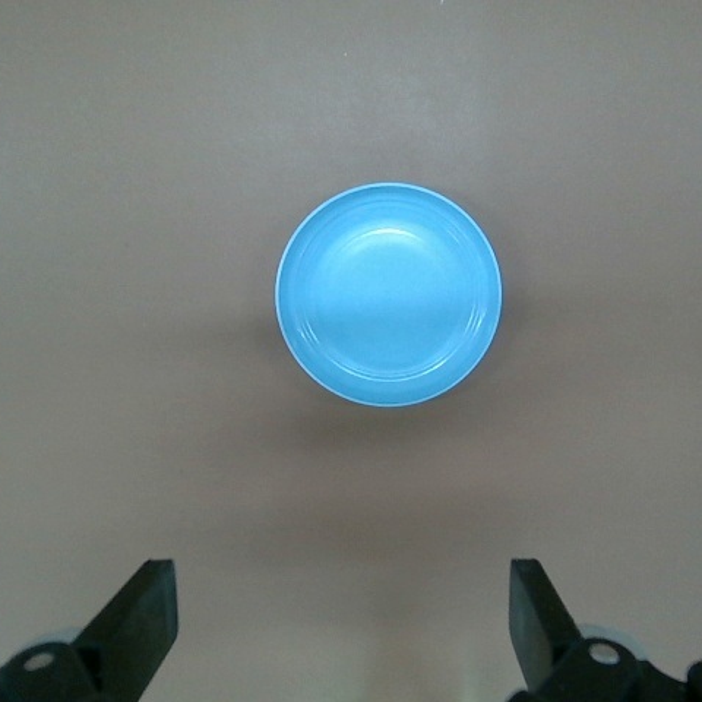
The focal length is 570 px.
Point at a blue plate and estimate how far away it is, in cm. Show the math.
Position in the image: (386, 285)
Edge pixels: (277, 294), (500, 294)
Size in pixels = 500 - 277 = 223 px
Real size: about 19.6 cm
Depth = focal length * real size / size in pixels = 570 * 19.6 / 223 = 50.1 cm
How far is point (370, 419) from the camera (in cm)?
54.6
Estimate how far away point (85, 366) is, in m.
0.531
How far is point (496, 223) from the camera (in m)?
0.501
